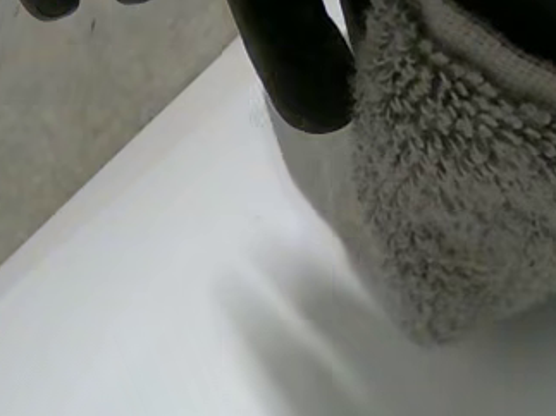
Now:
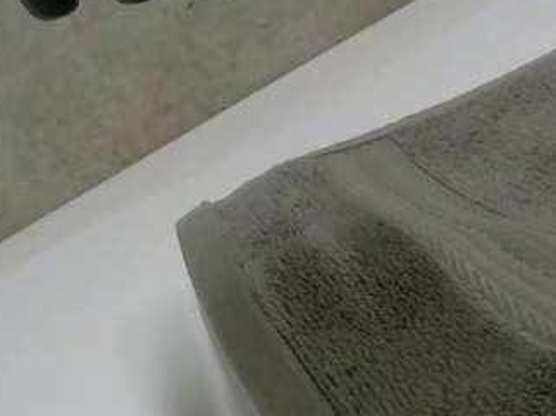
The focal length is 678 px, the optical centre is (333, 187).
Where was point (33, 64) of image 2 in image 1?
out of view
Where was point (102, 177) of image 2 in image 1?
[50, 213]
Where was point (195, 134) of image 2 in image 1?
[127, 151]
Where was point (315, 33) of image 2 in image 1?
[221, 26]
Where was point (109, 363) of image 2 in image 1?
[69, 393]
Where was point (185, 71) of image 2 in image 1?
[103, 93]
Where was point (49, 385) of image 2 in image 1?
out of view
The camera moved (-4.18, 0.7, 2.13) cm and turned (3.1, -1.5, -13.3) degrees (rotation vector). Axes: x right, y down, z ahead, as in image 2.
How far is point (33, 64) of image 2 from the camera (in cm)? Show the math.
Same point in image 1: out of view, so can't triangulate
Depth ~ 59.5 cm
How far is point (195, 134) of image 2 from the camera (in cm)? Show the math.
Same point in image 1: (127, 151)
Lens distortion: small
Without the rotation = (127, 151) rotated by (-3.1, 1.5, 13.3) degrees = (156, 144)
Parallax in x = 156 - 195 = -39 px
Pixels from centre = 156 - 333 = -177 px
Depth = (focal length * move right - pixels from centre * move ahead) / parallax = (678 * (-4.18) - (-177) * 2.13) / (-39) = (-2834.04 - (-377.01)) / (-39) = -2457.03 / (-39) = 63.0 cm
